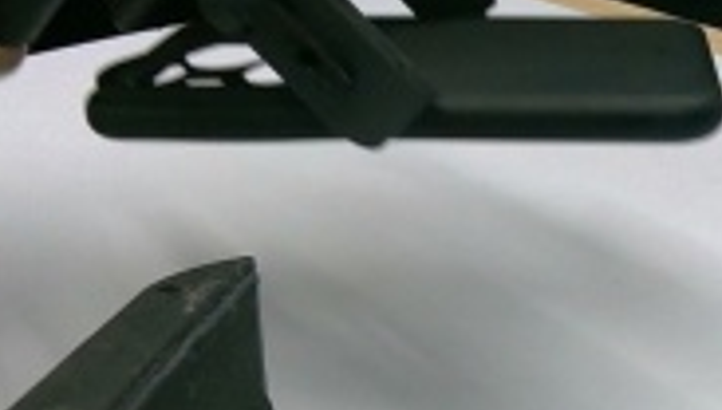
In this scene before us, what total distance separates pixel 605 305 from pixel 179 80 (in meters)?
0.16

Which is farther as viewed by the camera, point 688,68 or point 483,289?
point 483,289

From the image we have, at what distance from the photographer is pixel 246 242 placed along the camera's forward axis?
0.36m

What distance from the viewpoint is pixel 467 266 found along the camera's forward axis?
325 mm

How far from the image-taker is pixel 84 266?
1.154ft

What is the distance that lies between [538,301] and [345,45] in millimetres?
143

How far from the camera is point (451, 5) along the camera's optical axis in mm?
275

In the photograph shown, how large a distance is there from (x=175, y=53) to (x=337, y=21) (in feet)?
0.22

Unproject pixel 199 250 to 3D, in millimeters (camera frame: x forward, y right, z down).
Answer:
(354, -62, 18)

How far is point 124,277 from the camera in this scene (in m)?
0.34

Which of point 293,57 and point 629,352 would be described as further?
point 629,352

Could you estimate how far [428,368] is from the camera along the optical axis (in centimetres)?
27.5

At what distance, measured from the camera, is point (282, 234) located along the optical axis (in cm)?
36.0

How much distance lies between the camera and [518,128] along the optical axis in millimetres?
202

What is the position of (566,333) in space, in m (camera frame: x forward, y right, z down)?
(0.283, 0.070, 0.044)

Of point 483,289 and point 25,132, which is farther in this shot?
point 25,132

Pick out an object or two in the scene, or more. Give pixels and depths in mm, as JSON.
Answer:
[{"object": "case", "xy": [550, 80], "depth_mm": 209}]

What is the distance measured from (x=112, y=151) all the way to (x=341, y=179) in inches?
4.76
